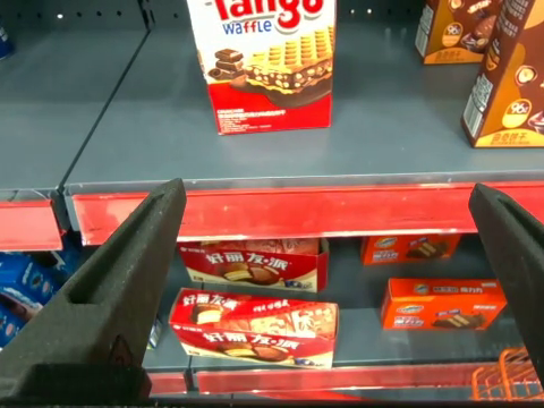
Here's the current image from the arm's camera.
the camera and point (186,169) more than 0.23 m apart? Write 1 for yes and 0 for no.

1

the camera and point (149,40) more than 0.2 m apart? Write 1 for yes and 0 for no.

1

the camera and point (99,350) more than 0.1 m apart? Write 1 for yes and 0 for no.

0

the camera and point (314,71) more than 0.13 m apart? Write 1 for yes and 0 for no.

1

